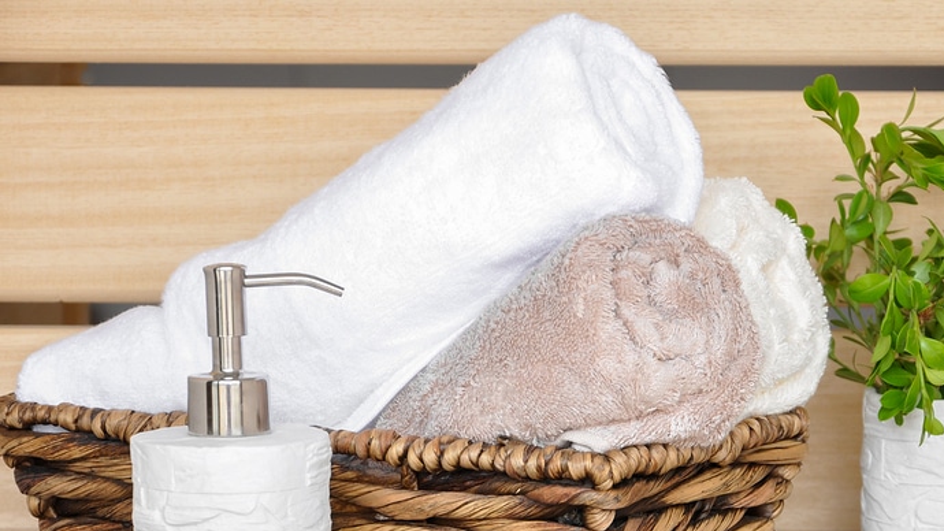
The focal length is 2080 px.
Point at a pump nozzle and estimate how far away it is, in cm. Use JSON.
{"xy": [227, 375], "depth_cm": 80.7}
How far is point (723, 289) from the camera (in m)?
0.85
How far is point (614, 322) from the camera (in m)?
0.83
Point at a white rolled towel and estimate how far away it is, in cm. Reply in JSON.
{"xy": [412, 234], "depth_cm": 86.1}
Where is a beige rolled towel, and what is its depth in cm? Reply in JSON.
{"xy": [598, 349], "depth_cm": 82.2}
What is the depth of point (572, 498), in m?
0.82
